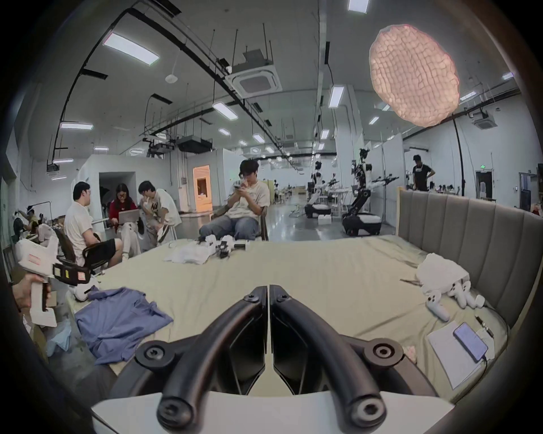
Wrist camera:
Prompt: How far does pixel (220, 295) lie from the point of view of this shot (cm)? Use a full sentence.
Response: From the lens, pixel (220, 295) is about 56.8 cm away.

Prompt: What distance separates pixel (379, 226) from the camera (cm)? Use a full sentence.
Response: In camera coordinates, pixel (379, 226) has a depth of 237.2 cm.

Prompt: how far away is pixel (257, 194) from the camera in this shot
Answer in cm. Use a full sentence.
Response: The range from the camera to pixel (257, 194) is 183.6 cm.

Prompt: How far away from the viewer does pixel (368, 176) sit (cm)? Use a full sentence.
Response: The range from the camera to pixel (368, 176) is 230.6 cm.

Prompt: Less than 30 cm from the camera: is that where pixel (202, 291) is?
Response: No

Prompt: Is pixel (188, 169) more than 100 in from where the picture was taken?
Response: Yes

